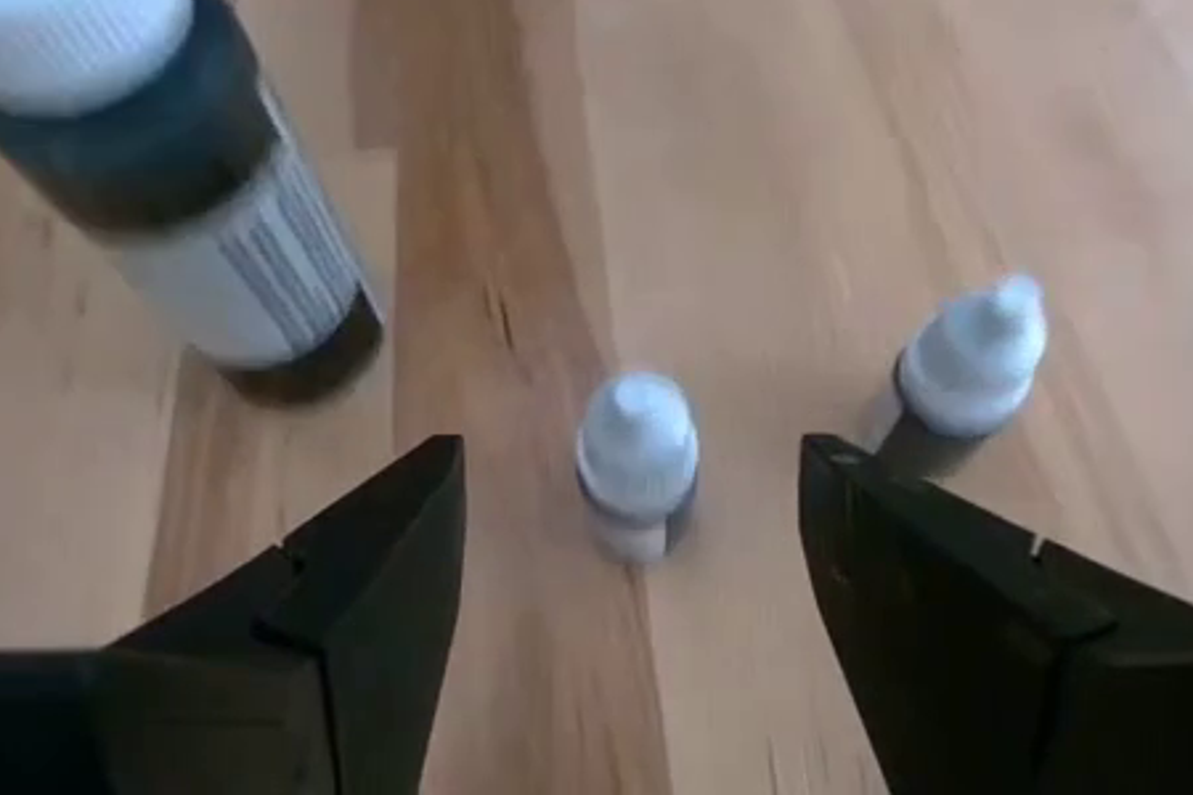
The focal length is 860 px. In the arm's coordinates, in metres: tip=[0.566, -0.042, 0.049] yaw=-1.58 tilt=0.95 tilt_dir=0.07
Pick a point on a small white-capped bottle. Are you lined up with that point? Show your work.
Small white-capped bottle: pixel (637, 438)
Spot straight below the gripper: (643, 485)
Error right in the image: about 0.000 m
Error up in the image: about 0.004 m
Image right, in the arm's axes = (cos(yaw), sin(yaw)) = (cos(-1.58), sin(-1.58)) = (-0.009, -1.000)
Image up, in the arm's axes = (-sin(yaw), cos(yaw)) = (1.000, -0.009)
Move = error right * image right + error up * image up = 0.000 * (-0.009, -1.000) + 0.004 * (1.000, -0.009) = (0.004, 0.000) m
New position = tip + move = (0.566, -0.042) + (0.004, 0.000) = (0.570, -0.042) m
Distance to move = sqrt(0.004^2 + 0.000^2) = 0.004 m
Lined up (within 0.02 m)? 0.004 < 0.02, so yes
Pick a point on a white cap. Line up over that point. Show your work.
White cap: pixel (974, 353)
Spot straight below the gripper: (643, 485)
Error right in the image: about 0.047 m
Error up in the image: about 0.016 m
Image right, in the arm's axes = (cos(yaw), sin(yaw)) = (cos(-1.58), sin(-1.58)) = (-0.009, -1.000)
Image up, in the arm's axes = (-sin(yaw), cos(yaw)) = (1.000, -0.009)
Move = error right * image right + error up * image up = 0.047 * (-0.009, -1.000) + 0.016 * (1.000, -0.009) = (0.016, -0.047) m
New position = tip + move = (0.566, -0.042) + (0.016, -0.047) = (0.582, -0.089) m
Distance to move = sqrt(0.016^2 + (-0.047)^2) = 0.050 m
Already lined up (within 0.02 m)? 0.050 >= 0.02, so no
